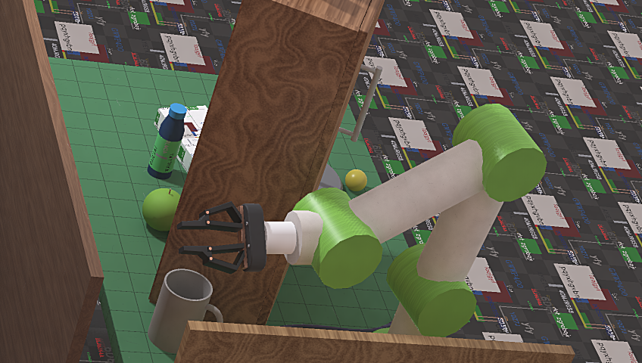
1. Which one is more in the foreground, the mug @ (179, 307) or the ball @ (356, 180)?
mug
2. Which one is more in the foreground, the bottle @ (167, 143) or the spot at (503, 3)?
bottle @ (167, 143)
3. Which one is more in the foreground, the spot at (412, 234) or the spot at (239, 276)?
spot at (239, 276)
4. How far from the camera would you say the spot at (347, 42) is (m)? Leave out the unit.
3.45
